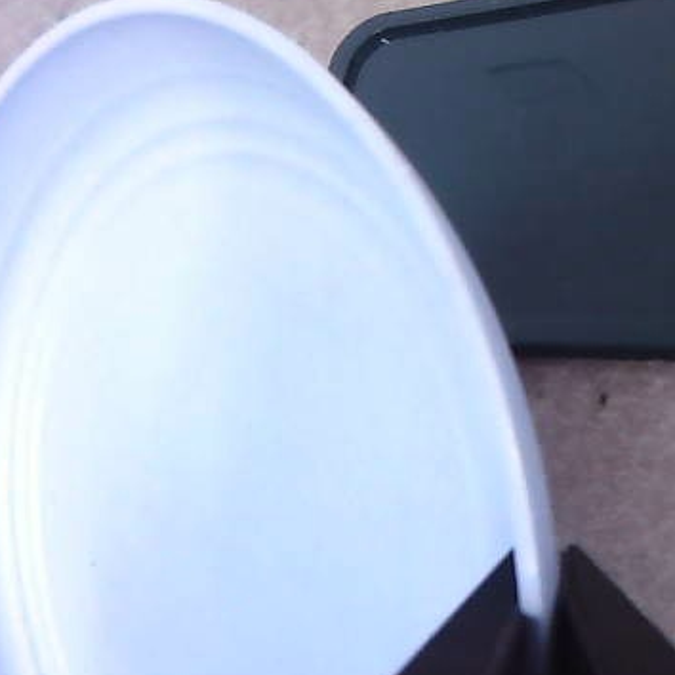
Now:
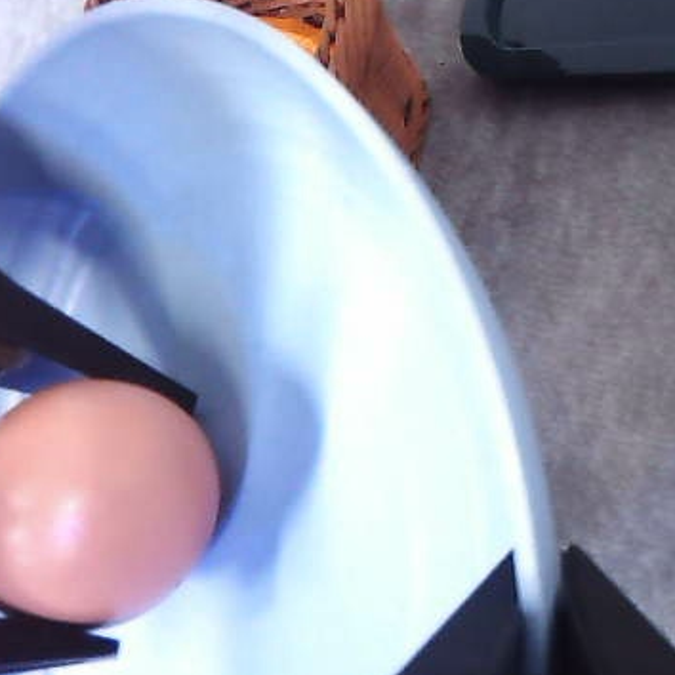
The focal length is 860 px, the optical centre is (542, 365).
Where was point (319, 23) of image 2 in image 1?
hidden
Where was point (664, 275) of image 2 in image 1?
hidden
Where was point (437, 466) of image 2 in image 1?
[222, 647]
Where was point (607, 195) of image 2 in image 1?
hidden
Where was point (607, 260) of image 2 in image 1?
hidden
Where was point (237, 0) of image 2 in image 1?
hidden
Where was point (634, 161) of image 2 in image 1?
hidden
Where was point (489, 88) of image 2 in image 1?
hidden
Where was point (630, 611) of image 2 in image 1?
on the gripper
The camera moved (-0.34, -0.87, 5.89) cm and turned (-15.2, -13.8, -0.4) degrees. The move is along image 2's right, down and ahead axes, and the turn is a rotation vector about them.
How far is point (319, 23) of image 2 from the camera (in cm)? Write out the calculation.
Match in image 1: hidden, so can't triangulate
Depth by eye ≈ 30.9 cm
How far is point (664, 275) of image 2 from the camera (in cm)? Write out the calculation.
Match in image 1: hidden, so can't triangulate
Depth by eye ≈ 24.4 cm
